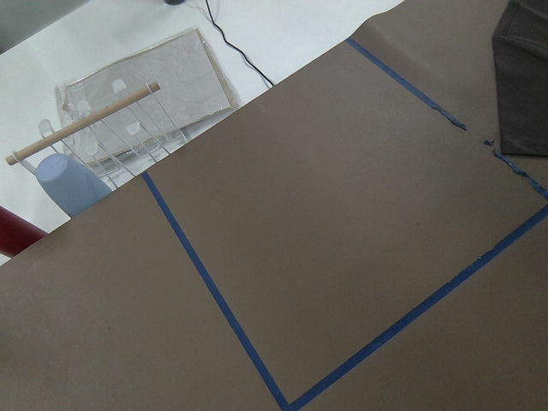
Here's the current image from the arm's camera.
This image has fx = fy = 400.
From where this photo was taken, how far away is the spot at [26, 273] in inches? 23 in
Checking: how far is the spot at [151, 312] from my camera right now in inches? 20 in
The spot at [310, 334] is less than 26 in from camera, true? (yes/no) Yes
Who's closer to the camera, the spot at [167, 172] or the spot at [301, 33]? The spot at [167, 172]
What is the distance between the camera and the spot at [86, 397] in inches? 19 in
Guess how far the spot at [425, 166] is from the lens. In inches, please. 21 in
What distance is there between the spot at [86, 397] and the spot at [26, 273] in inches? 8 in
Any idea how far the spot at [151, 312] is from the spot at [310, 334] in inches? 8 in
